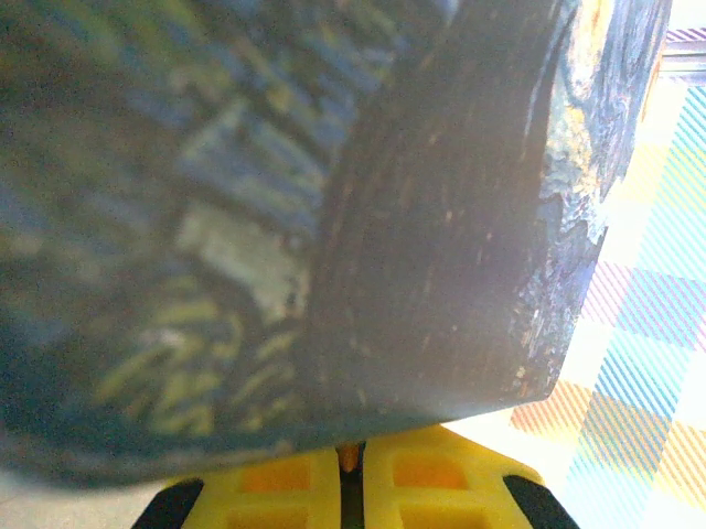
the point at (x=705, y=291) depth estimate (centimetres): 53.8
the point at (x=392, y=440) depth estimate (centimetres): 7.3
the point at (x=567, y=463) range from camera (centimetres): 56.9
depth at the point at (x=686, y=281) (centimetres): 55.0
